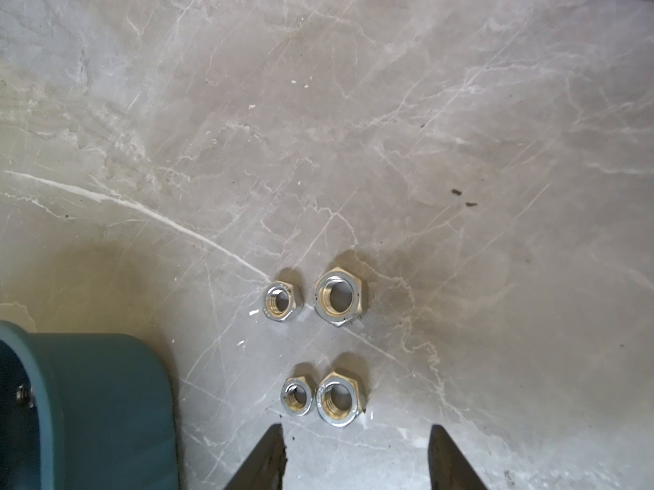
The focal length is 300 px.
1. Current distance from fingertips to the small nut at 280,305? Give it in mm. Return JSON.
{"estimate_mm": 84}
